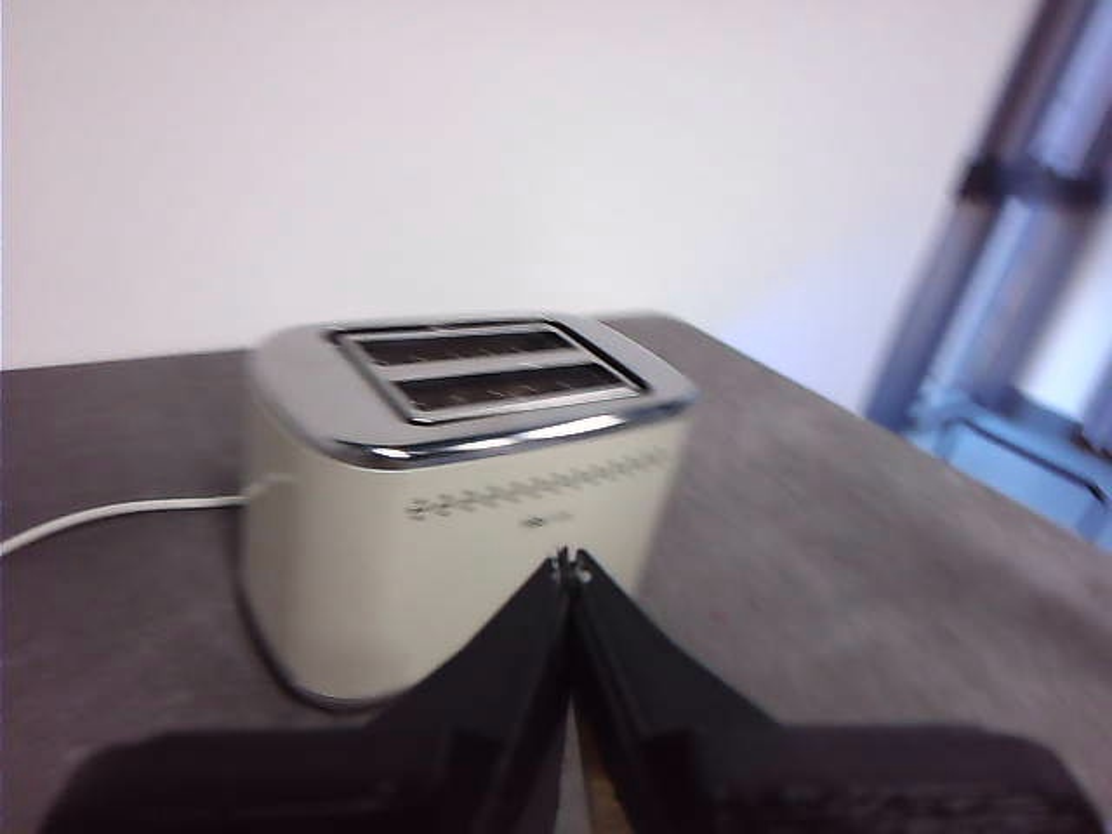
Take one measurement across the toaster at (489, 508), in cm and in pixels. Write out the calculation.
Physical size ≈ 24.7 cm
Edge pixels: (245, 518), (663, 501)
Size in pixels = √((663 - 245)² + (518 - 501)²) = 418 px
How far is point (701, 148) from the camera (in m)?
1.06
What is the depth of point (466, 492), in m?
0.39
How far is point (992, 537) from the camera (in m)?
0.78
